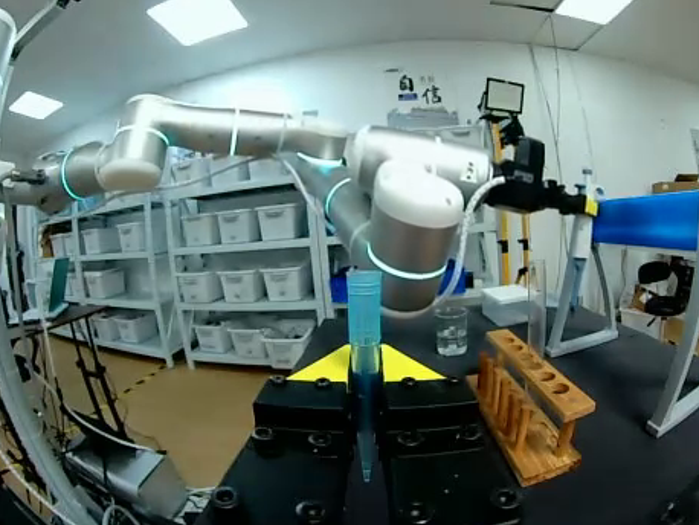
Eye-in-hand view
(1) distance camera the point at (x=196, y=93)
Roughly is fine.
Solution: Roughly 261 centimeters from the viewpoint.
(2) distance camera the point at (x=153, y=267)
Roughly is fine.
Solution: Roughly 220 centimeters from the viewpoint.
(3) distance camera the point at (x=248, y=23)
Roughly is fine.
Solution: Roughly 191 centimeters from the viewpoint.
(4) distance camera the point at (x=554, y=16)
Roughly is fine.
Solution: Roughly 167 centimeters from the viewpoint.
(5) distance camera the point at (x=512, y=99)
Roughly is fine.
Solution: Roughly 160 centimeters from the viewpoint.
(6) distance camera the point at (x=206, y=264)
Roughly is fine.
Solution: Roughly 268 centimeters from the viewpoint.
